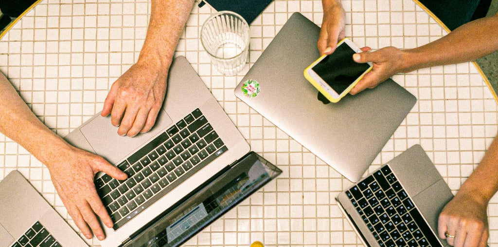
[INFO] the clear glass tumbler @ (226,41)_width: 9.5 cm
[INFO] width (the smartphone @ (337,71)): 8.1 cm
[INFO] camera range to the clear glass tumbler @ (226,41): 87.4 cm
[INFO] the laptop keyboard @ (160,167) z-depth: 83.5 cm
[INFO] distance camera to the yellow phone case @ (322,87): 79.2 cm
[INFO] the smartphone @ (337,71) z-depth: 79.9 cm
